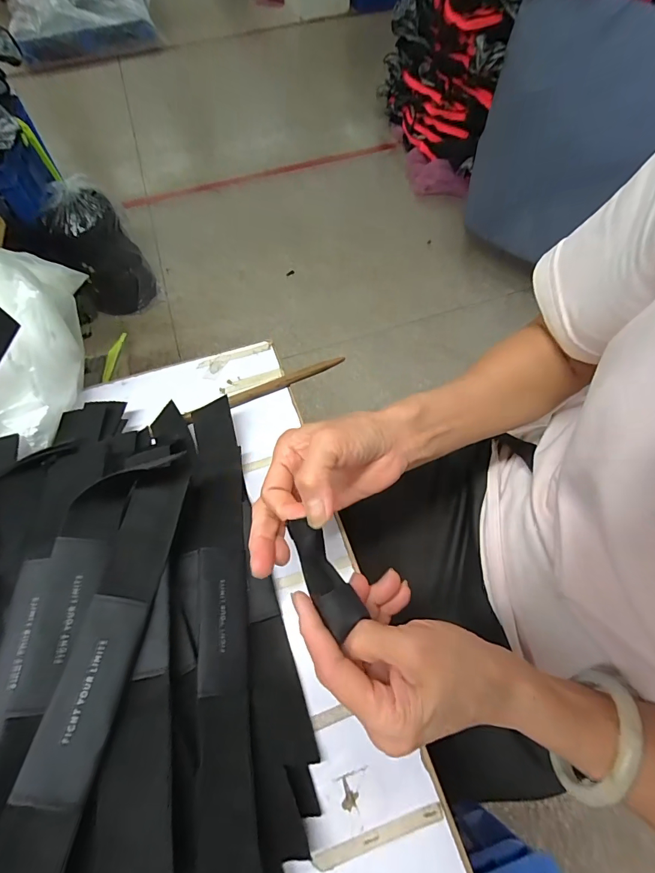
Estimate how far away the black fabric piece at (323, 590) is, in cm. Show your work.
Opposite edges: (291, 521), (352, 630)
True size ≈ 7.5 cm
Size in the image = sqrt((352 - 291)^2 + (630 - 521)^2) = 125 px
Focal length ≈ 390 px
Depth = focal length * true size / size in the image = 390 * 7.5 / 125 = 23.4 cm
